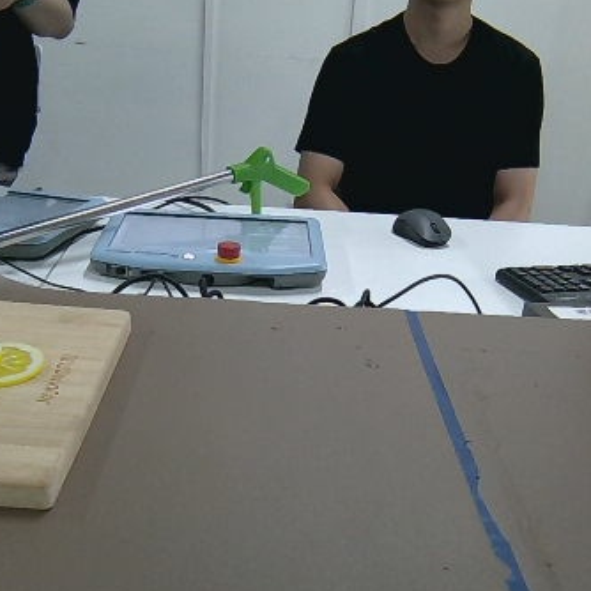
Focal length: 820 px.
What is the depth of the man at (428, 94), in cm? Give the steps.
Real size: about 44.5 cm
Opposite edges: (315, 88), (541, 101)
Size in the image = sqrt((541 - 315)^2 + (101 - 88)^2) = 226 px
Depth = focal length * real size / size in the image = 820 * 44.5 / 226 = 161.5 cm
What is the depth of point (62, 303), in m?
0.66
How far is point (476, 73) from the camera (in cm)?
158.9
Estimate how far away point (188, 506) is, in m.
0.44
